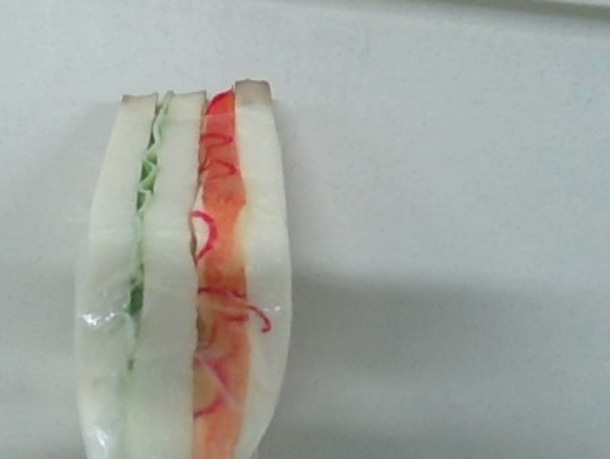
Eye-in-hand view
[request] Which object has the greater depth, the spot at (x=427, y=236) or the spot at (x=197, y=264)?
[reply] The spot at (x=427, y=236)
[request] the depth at the spot at (x=105, y=171)?
[reply] 16.1 cm
[request] Tell me the distance from the viewpoint to the spot at (x=27, y=337).
[reply] 21.3 cm
